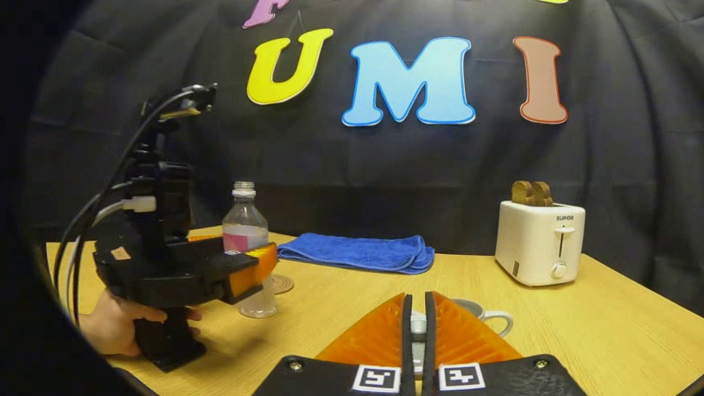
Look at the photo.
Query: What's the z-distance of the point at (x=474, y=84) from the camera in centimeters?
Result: About 57.0 cm.
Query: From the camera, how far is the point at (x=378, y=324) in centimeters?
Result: About 10.9 cm.
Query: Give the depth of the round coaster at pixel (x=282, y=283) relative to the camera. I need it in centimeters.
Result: About 43.2 cm.
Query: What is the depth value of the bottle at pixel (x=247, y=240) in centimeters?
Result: About 28.7 cm.
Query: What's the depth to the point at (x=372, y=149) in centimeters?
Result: About 66.9 cm.
